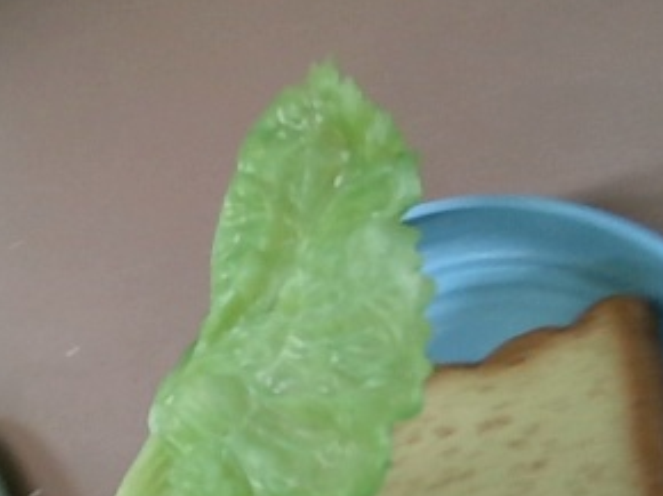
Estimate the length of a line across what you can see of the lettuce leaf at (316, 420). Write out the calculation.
Real size ≈ 3.7 cm
Edge pixels: (180, 365), (390, 450)
Size in the image = √((390 - 180)² + (450 - 365)²) = 227 px
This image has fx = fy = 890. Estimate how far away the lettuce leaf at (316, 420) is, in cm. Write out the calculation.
Depth = focal length × real size / size in the image = 890 × 3.7 / 227 = 14.5 cm
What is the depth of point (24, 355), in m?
0.438
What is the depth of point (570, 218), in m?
0.211
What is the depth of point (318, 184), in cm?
14.7
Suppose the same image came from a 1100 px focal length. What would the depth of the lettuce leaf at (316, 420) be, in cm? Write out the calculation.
Depth = focal length × real size / size in the image = 1100 × 3.7 / 227 = 17.9 cm
